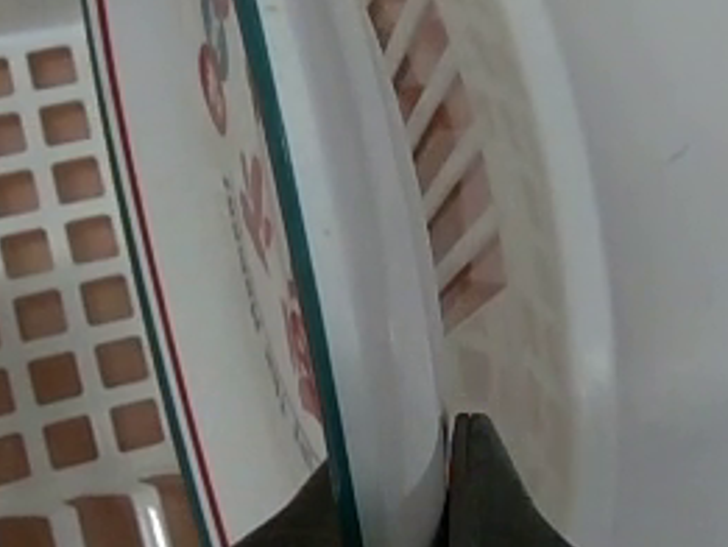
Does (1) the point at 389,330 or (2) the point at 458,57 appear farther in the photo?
(2) the point at 458,57

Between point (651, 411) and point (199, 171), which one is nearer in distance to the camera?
point (199, 171)

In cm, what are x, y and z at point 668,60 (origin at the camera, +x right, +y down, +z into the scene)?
(12.3, -8.6, 43.6)

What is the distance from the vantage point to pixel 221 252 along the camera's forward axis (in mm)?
208

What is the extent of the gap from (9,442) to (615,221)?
0.230m

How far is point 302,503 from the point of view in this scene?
0.107 m

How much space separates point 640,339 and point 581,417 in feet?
0.609

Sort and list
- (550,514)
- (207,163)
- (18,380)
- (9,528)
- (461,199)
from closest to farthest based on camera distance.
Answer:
1. (207,163)
2. (550,514)
3. (461,199)
4. (9,528)
5. (18,380)

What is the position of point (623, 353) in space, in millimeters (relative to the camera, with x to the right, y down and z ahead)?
(97, 30, 404)

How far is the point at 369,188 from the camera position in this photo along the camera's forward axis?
3.74 inches

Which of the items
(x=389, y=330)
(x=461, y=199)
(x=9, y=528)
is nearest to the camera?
(x=389, y=330)

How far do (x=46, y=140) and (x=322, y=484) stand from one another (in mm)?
307

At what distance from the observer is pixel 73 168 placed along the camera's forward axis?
1.282 ft

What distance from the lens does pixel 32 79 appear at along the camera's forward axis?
0.398 meters

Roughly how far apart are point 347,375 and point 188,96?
0.120 metres

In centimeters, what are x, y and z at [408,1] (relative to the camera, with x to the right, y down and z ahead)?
(1.3, -7.4, 30.2)

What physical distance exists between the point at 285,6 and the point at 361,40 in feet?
0.041

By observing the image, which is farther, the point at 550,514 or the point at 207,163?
the point at 550,514

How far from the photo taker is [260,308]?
0.195m

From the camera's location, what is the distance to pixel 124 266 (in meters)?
0.383

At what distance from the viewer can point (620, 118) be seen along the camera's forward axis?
0.427 metres

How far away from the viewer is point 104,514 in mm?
326

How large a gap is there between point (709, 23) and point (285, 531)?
1.296 feet
